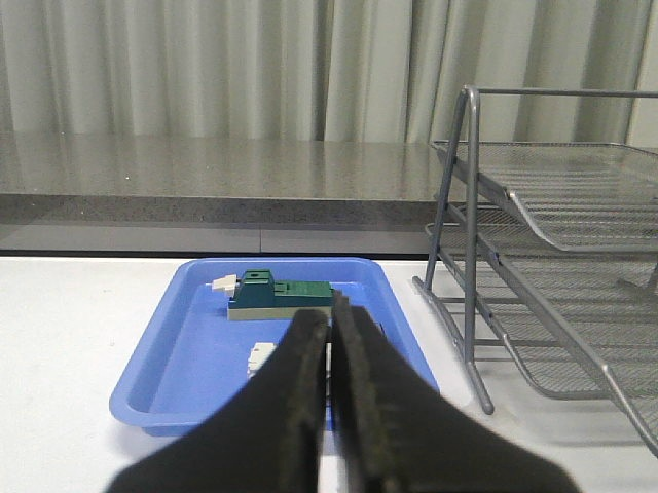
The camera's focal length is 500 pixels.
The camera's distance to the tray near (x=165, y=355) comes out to 0.49 meters.
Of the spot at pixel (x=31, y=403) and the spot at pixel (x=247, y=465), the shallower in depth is the spot at pixel (x=247, y=465).
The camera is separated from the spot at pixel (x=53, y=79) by 1.31 meters.
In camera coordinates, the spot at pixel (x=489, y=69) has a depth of 1.33 meters.
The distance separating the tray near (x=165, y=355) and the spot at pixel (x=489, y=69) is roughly 1.15 meters.
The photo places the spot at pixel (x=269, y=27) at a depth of 1.25 meters.
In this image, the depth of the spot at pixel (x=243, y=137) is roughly 1.33 meters.
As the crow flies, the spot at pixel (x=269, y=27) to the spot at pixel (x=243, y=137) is 0.28 meters.
